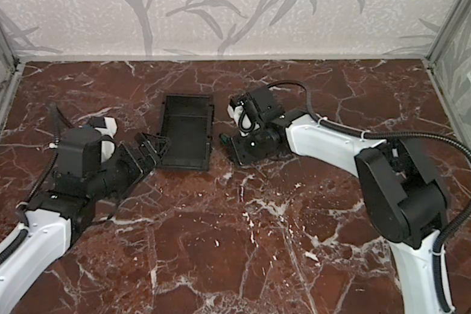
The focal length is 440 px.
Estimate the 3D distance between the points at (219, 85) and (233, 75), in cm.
5.5
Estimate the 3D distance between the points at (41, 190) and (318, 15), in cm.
83.0
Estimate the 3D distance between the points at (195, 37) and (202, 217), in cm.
50.9
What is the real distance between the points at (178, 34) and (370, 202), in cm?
76.1
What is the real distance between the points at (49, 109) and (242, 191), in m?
0.53
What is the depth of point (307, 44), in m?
1.25
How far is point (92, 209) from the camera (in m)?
0.67
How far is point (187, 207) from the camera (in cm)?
95.8
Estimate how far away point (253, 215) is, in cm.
94.5
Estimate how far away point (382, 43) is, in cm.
125.4
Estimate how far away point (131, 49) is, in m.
1.26
